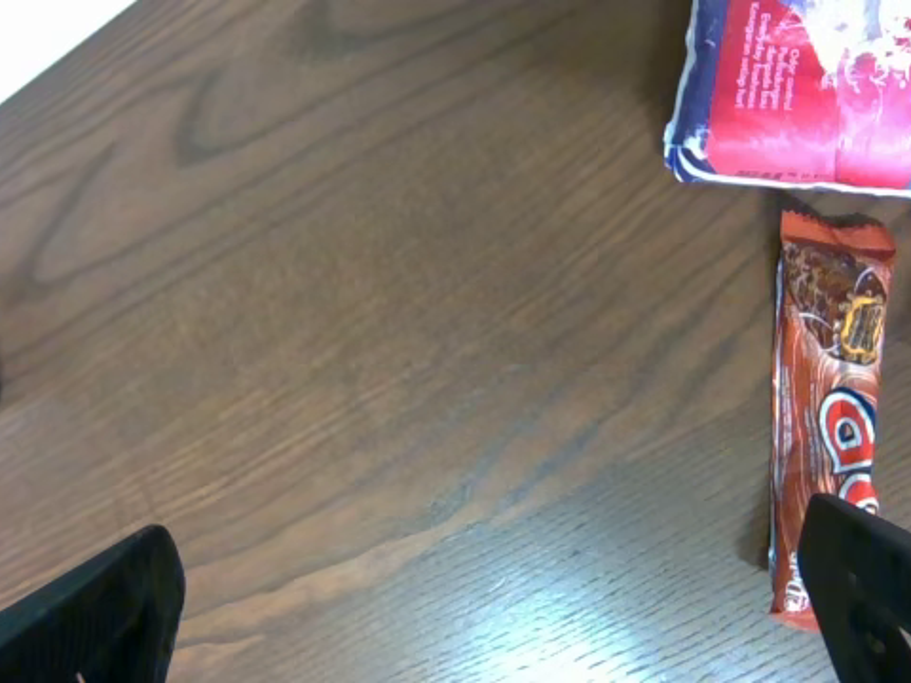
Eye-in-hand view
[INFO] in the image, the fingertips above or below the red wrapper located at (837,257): Below.
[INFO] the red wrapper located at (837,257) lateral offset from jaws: Right 15.8 centimetres.
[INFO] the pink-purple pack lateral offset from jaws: Right 13.9 centimetres.
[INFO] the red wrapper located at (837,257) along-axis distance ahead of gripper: 18.6 centimetres.
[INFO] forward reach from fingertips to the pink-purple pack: 16.6 centimetres.
